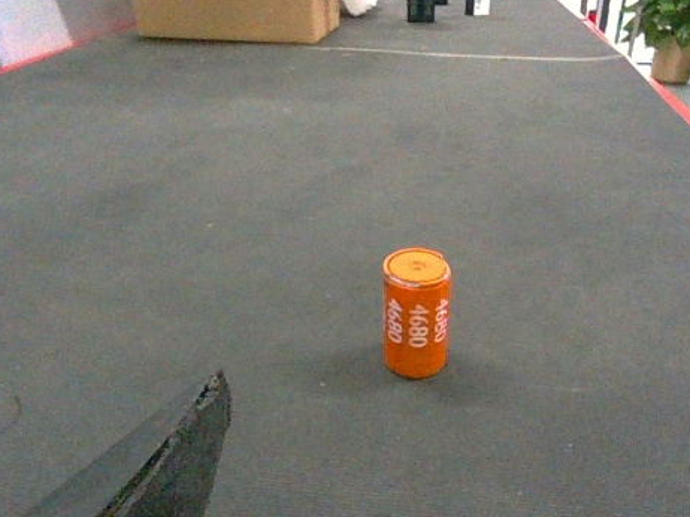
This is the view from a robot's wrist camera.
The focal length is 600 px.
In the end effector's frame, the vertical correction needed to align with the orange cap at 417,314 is 161 mm down.
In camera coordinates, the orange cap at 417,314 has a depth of 390 mm.
